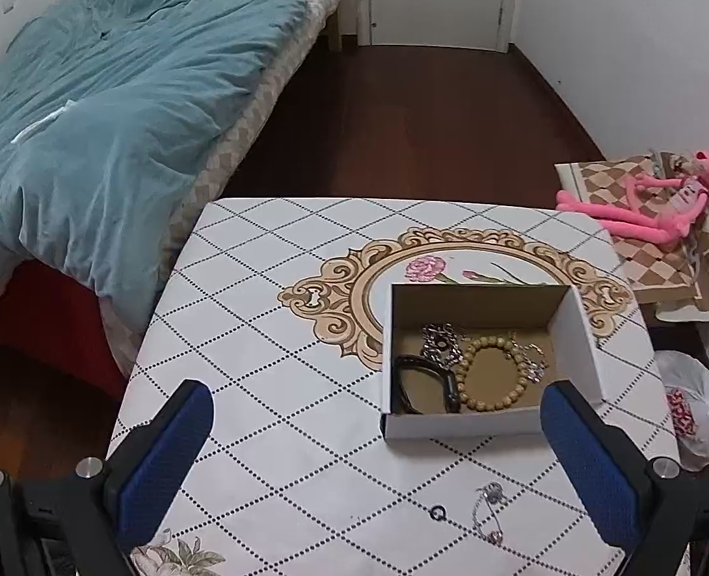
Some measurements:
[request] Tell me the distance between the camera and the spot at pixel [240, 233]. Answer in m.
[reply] 0.493
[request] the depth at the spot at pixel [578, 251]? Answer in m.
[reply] 0.450
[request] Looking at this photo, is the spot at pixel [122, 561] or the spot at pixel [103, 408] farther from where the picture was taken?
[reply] spot at pixel [103, 408]
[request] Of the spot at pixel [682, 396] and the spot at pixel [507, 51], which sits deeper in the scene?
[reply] spot at pixel [507, 51]
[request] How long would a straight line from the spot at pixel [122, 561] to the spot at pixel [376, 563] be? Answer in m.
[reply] 0.283
